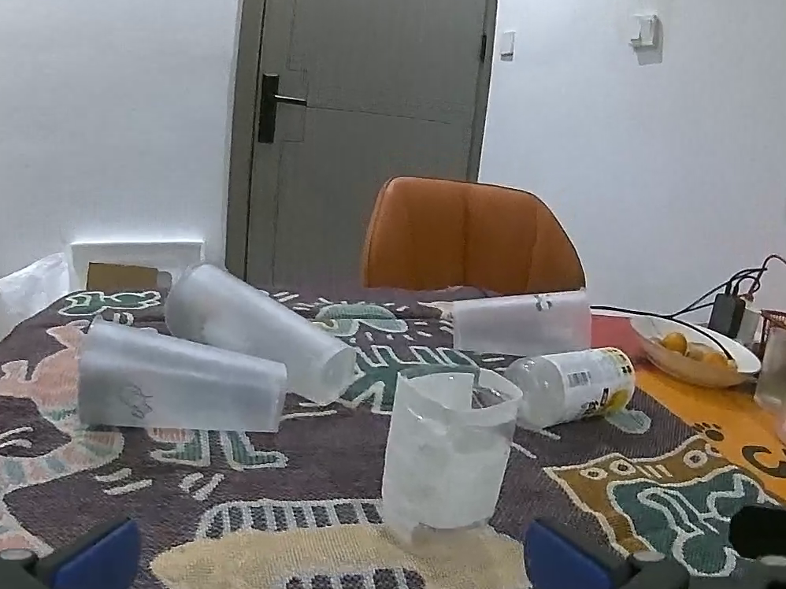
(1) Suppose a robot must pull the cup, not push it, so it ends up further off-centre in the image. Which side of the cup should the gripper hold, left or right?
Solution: left
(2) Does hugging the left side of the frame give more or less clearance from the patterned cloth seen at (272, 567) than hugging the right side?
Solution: less
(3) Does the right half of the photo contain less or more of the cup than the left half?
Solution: less
